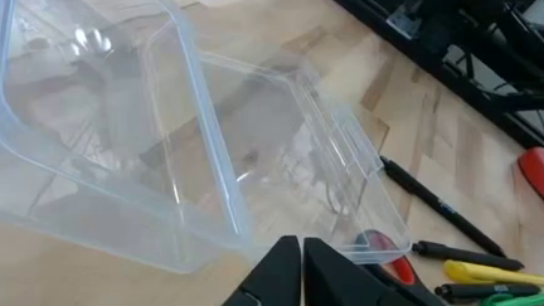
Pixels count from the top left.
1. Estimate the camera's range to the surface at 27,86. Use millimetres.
194 mm
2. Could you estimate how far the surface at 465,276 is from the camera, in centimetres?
25.6 cm
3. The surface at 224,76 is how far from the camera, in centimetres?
27.6 cm
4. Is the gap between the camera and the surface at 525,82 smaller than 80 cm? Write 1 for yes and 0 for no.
1
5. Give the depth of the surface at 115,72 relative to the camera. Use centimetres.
23.2 cm
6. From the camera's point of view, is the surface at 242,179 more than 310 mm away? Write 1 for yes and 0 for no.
0
